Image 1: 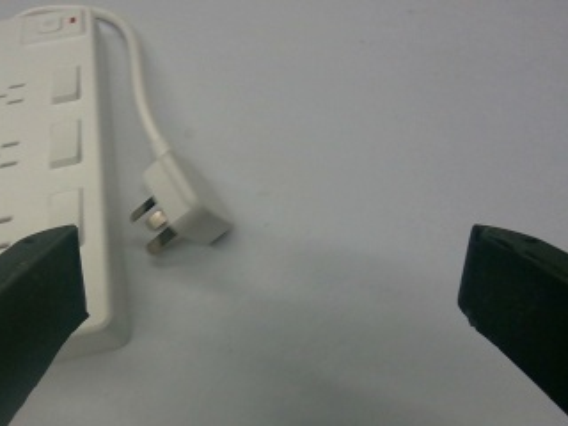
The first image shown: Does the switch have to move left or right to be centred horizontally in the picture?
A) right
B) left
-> A
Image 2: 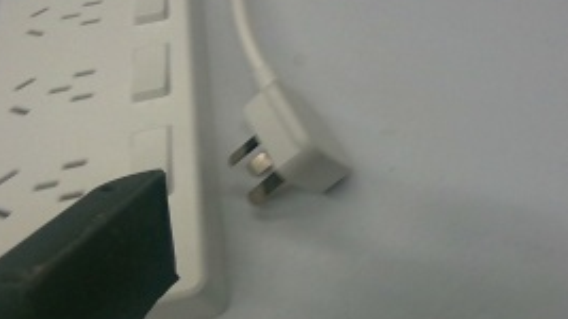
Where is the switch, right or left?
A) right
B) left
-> B
